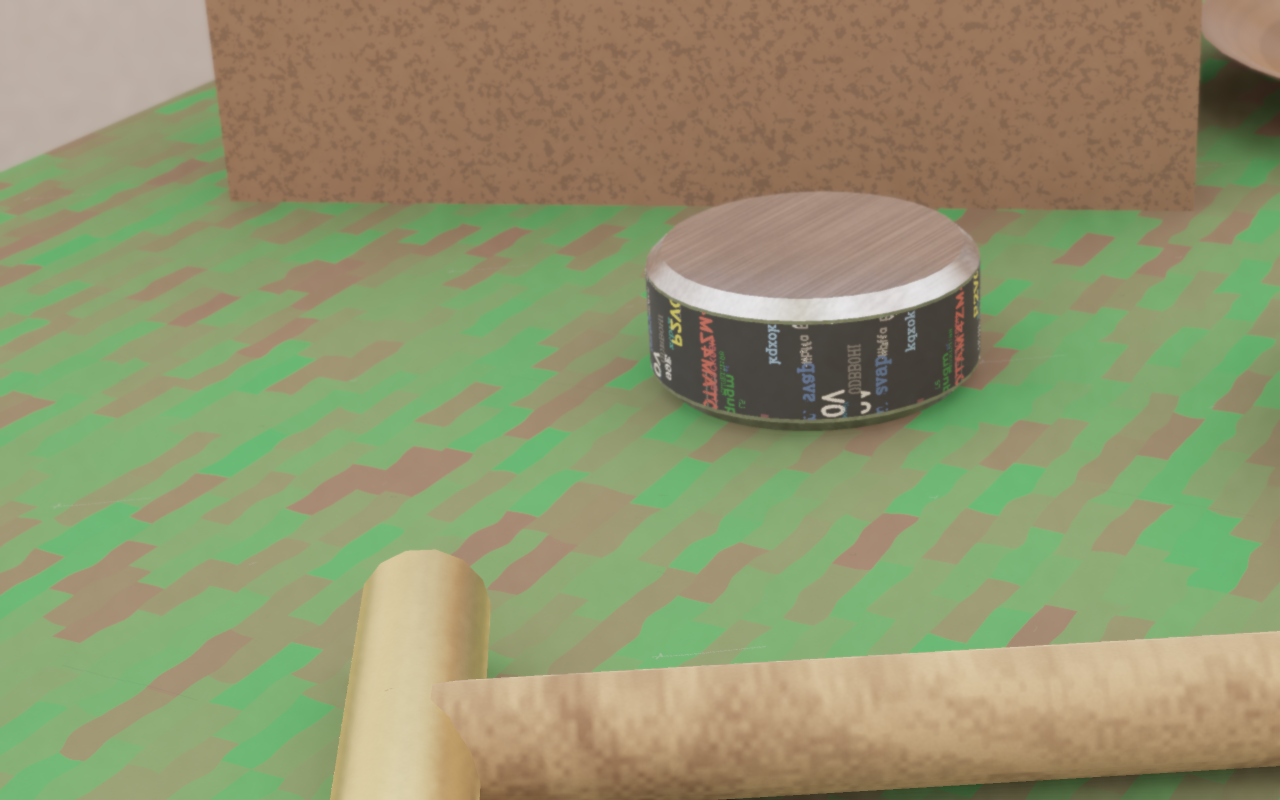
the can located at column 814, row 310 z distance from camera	595mm
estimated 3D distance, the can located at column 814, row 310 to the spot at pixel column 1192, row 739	177mm
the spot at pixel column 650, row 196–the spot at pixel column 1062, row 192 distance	125mm
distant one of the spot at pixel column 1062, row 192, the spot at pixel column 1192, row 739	The spot at pixel column 1062, row 192
